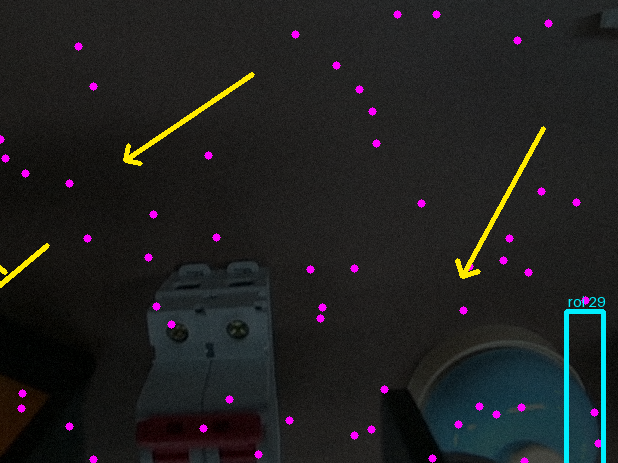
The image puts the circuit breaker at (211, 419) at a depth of 14.6 centimeters.
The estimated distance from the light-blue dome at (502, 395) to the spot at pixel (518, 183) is 7.2 centimeters.
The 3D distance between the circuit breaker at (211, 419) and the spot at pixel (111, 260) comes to 8.5 centimeters.
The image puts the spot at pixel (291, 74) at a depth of 19.0 centimeters.
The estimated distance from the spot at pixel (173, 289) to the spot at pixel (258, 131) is 6.1 centimeters.
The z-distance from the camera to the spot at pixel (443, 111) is 19.6 centimeters.
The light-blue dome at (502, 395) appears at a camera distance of 19.1 centimeters.
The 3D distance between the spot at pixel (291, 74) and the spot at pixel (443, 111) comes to 5.3 centimeters.
